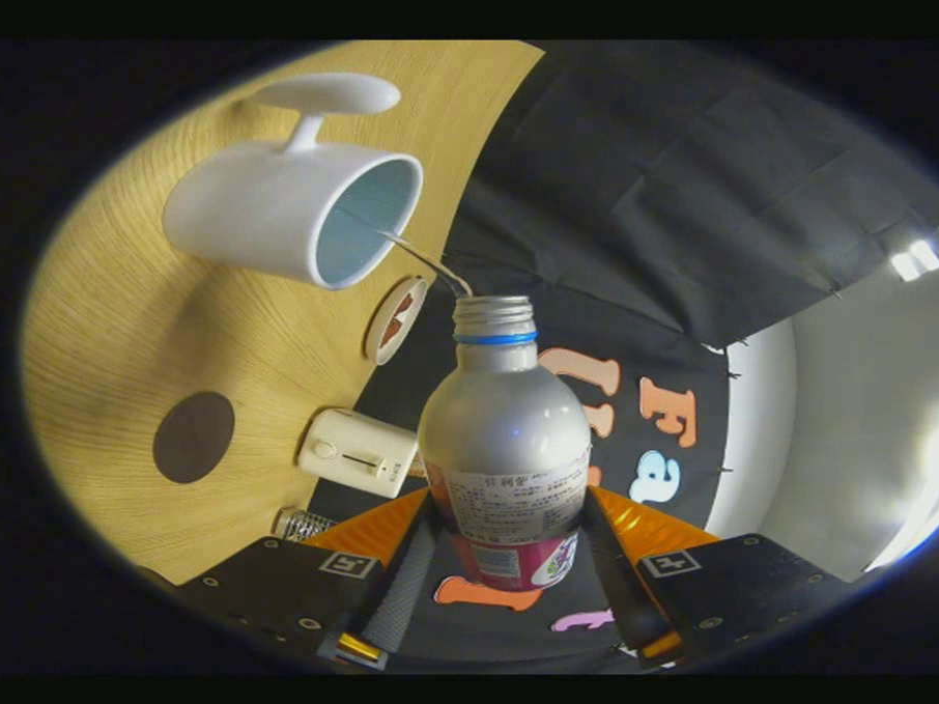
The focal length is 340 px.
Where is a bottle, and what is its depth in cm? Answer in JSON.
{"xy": [505, 428], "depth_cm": 10.1}
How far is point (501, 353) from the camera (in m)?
0.106
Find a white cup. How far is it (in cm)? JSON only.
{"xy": [283, 205], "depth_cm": 7.1}
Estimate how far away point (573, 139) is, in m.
0.558
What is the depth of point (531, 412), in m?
0.104
